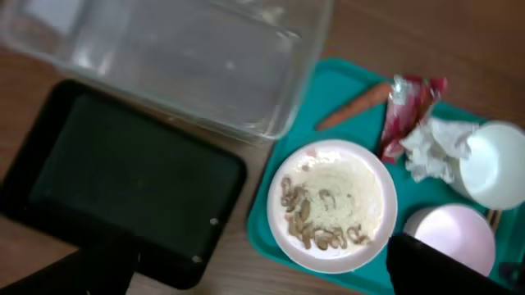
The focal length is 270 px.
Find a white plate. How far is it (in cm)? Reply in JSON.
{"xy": [330, 261], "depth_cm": 37.9}
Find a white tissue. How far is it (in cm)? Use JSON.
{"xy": [435, 143], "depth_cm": 36.0}
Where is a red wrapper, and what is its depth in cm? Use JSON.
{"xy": [414, 97], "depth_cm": 38.3}
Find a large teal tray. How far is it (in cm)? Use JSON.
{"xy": [341, 80], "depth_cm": 40.1}
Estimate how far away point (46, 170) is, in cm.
35.8
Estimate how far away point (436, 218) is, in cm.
39.3
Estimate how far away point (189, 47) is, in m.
0.38
